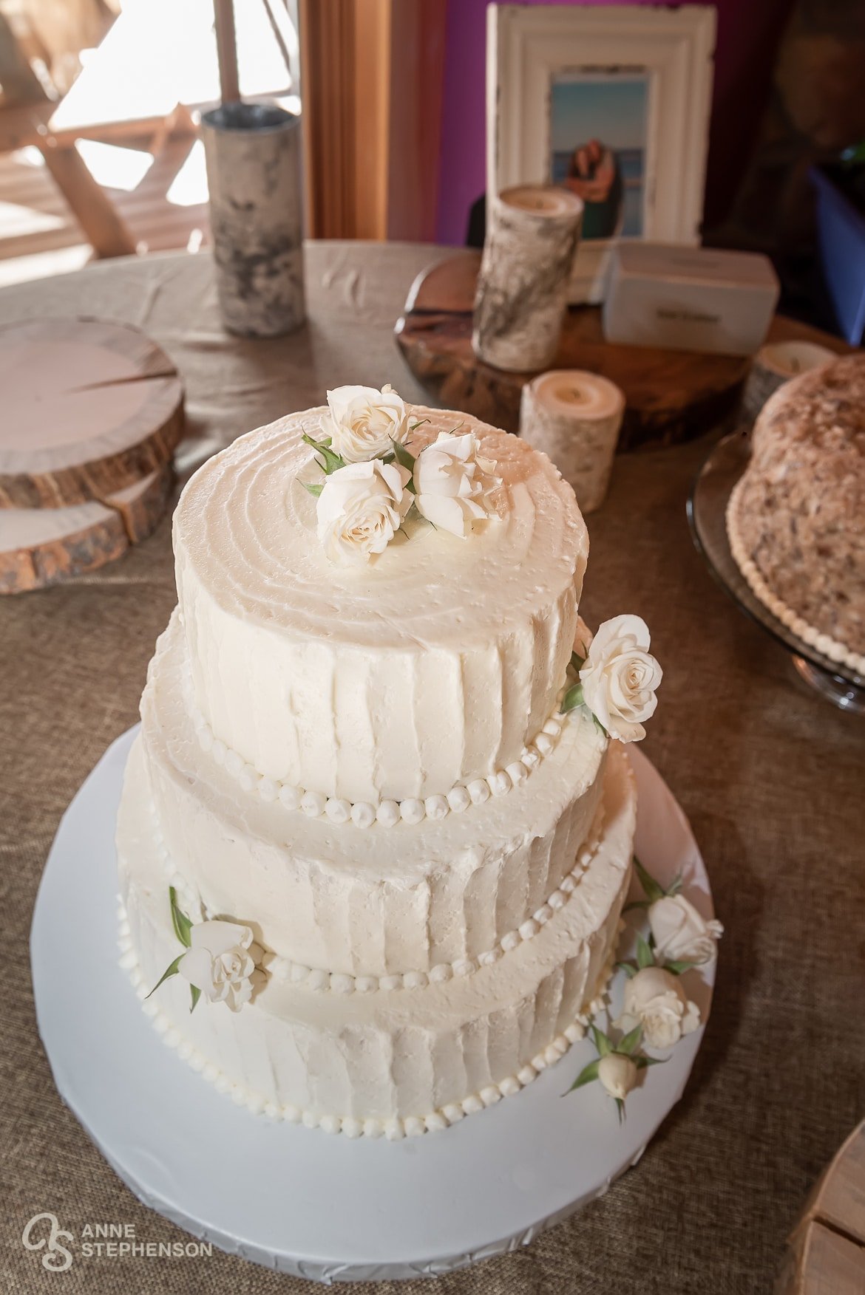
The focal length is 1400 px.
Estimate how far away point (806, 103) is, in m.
1.55
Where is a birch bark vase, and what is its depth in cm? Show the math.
Location: (256, 215)
Opposite edges: (248, 104), (263, 335)
Size in pixels = √((263 - 248)² + (335 - 104)²) = 231 px
Physical size ≈ 19.8 cm
Depth = focal length · physical size / size in pixels = 1400 · 19.8 / 231 = 120.0 cm
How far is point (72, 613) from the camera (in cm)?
104.1
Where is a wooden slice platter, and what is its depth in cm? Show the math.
Location: (633, 368)
Opposite edges: (395, 333), (847, 349)
Size in pixels = √((847 - 395)² + (349 - 333)²) = 452 px
Physical size ≈ 38.3 cm
Depth = focal length · physical size / size in pixels = 1400 · 38.3 / 452 = 118.6 cm
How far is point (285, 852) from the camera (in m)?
0.63
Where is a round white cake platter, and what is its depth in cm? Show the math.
Location: (301, 1164)
Opposite edges: (42, 1035), (638, 1154)
Size in pixels = √((638 - 42)² + (1154 - 1035)²) = 608 px
Physical size ≈ 30.8 cm
Depth = focal length · physical size / size in pixels = 1400 · 30.8 / 608 = 70.9 cm
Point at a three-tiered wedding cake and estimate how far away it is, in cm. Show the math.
Location: (378, 772)
Opposite edges: (362, 1129), (393, 394)
Size in pixels = √((393 - 362)² + (1129 - 394)²) = 736 px
Physical size ≈ 34.4 cm
Depth = focal length · physical size / size in pixels = 1400 · 34.4 / 736 = 65.4 cm
